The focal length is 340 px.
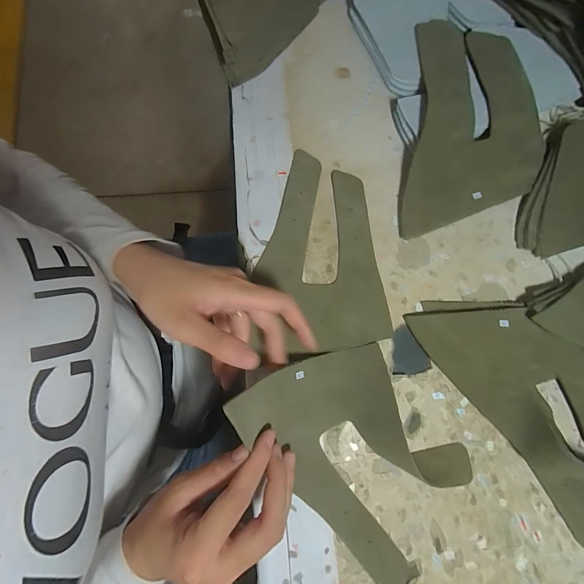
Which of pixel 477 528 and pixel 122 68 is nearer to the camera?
pixel 477 528

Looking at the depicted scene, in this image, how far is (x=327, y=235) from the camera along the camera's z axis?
0.31 meters

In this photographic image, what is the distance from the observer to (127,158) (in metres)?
1.13

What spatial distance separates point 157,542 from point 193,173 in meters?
1.13

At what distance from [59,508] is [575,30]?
0.53m

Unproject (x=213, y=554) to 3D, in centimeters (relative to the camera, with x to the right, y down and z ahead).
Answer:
(-4.7, 15.1, 21.3)

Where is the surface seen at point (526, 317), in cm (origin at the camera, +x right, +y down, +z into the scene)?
(20.1, 2.0, 30.6)

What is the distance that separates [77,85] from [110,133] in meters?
0.29

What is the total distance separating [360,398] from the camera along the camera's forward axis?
29.6cm

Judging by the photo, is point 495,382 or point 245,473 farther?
point 495,382

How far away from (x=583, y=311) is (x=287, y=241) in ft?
0.85

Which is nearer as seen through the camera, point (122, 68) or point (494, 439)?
point (494, 439)

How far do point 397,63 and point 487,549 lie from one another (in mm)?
431

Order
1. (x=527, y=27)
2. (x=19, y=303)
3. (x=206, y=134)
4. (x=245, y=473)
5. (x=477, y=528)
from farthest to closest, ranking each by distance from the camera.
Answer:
1. (x=206, y=134)
2. (x=527, y=27)
3. (x=477, y=528)
4. (x=245, y=473)
5. (x=19, y=303)

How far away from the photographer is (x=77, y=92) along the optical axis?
3.828 ft

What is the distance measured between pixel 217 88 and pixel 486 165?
45.00 inches

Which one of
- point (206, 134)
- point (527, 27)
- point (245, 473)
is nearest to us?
point (245, 473)

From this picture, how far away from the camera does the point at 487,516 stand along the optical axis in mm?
300

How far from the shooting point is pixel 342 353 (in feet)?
0.98

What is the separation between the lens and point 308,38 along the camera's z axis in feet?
1.09

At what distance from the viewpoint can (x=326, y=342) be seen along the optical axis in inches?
11.91

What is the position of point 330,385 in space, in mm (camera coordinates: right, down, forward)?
(31, 75, 291)

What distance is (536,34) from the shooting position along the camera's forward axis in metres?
0.33
